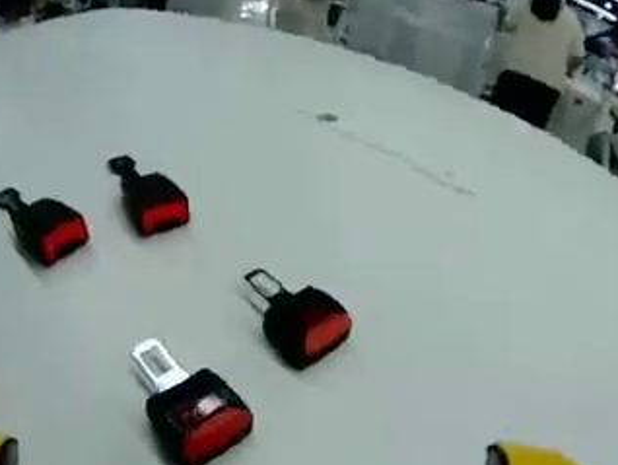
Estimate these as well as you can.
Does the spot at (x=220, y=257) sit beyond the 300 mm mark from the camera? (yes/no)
yes
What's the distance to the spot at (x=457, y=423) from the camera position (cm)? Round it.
around 25 cm
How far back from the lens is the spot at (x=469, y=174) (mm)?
around 594 mm
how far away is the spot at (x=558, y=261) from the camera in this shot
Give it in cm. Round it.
around 43 cm
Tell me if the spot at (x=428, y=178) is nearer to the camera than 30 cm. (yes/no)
no
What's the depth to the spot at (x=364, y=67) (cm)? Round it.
around 121 cm
